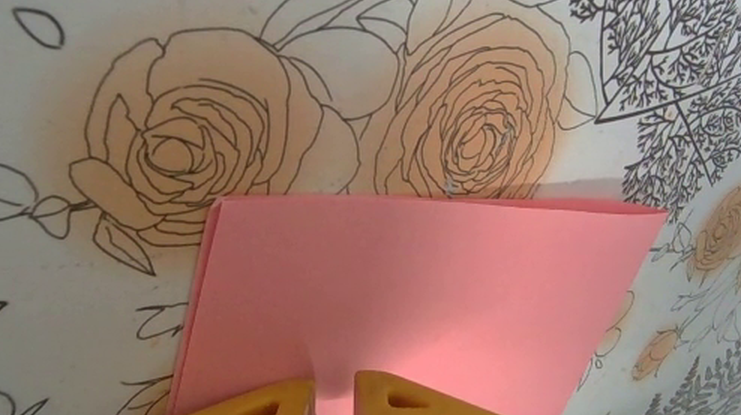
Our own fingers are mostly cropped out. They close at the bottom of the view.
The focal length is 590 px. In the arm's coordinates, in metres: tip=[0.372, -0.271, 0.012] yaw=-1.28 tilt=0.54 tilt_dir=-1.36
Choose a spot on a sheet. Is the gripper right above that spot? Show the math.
Sheet: pixel (447, 301)
Spot straight below the gripper: (326, 394)
Gap right in the picture ≈ 0.023 m
Gap up in the picture ≈ 0.010 m
Picture right, in the arm's axes = (cos(yaw), sin(yaw)) = (cos(-1.28), sin(-1.28)) = (0.287, -0.958)
Picture up, in the arm's axes = (-sin(yaw), cos(yaw)) = (0.958, 0.287)
Move = gap right · picture right + gap up · picture up = 0.023 · (0.287, -0.958) + 0.010 · (0.958, 0.287) = (0.016, -0.019) m
Target = tip + move = (0.372, -0.271) + (0.016, -0.019) = (0.388, -0.290) m
Length of the move = √(0.016² + (-0.019)²) = 0.025 m
Lined up (within 0.02 m)? 0.025 ≥ 0.02, so no
